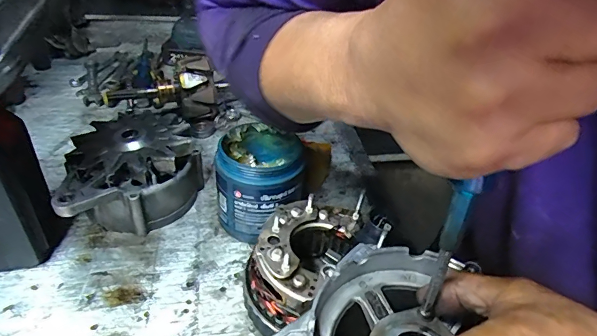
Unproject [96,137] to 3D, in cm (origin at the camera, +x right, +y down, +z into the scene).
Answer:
(-22.0, -3.3, 44.0)

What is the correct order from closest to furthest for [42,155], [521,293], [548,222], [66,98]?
[521,293] < [548,222] < [42,155] < [66,98]

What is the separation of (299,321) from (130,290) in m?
0.219

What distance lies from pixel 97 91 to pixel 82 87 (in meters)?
0.035

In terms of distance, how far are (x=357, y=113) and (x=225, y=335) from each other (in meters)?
0.248

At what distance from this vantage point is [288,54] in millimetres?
248

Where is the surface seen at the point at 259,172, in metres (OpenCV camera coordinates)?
(-0.037, 0.004, 0.383)

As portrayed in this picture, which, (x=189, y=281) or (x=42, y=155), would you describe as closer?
(x=189, y=281)

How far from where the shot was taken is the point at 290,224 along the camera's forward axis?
0.350 m

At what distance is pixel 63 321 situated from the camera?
0.352m

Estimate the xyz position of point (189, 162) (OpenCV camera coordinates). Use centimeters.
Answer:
(-12.2, -0.6, 45.3)

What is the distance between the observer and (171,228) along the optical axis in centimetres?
44.8

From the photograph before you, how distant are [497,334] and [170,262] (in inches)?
12.71

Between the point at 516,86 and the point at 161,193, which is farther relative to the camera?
the point at 161,193

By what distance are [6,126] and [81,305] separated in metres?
0.169

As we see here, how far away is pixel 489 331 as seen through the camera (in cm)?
17.2

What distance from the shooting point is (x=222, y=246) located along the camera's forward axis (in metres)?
0.434

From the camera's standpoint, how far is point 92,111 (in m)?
0.624

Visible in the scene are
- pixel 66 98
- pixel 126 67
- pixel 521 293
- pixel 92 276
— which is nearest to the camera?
pixel 521 293

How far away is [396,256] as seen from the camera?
0.888 feet

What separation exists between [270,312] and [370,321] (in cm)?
10.0

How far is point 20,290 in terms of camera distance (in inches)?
14.67

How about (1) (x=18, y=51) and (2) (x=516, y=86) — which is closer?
(2) (x=516, y=86)
